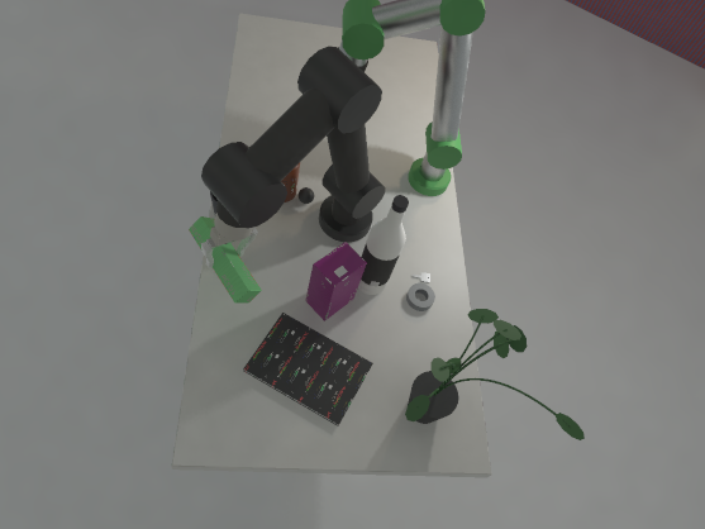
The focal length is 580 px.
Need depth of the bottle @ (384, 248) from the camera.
About 1.18 metres.

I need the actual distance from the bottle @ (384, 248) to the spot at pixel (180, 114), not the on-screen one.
About 1.83 metres.

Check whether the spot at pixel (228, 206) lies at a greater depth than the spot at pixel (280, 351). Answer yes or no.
No.

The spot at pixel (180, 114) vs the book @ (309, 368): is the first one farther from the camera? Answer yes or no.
Yes.

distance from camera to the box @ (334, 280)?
About 1.15 metres.

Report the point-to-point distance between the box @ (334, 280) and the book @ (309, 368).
About 0.20 metres.

